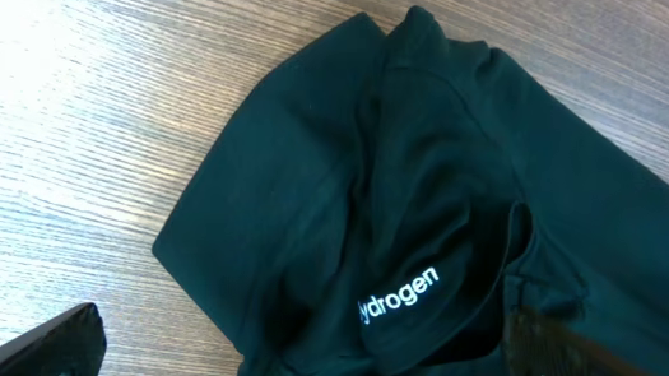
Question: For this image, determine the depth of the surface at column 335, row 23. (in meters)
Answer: 0.210 meters or so.

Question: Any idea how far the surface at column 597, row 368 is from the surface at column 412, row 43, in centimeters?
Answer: approx 18.2 centimeters

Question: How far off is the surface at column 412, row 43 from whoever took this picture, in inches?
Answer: I'd estimate 8.6 inches.

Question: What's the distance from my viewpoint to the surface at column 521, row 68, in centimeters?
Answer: The surface at column 521, row 68 sits about 24.4 centimeters away.

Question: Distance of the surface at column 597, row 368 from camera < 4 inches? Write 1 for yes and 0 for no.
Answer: 1

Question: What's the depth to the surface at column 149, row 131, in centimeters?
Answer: The depth is 19.5 centimeters.

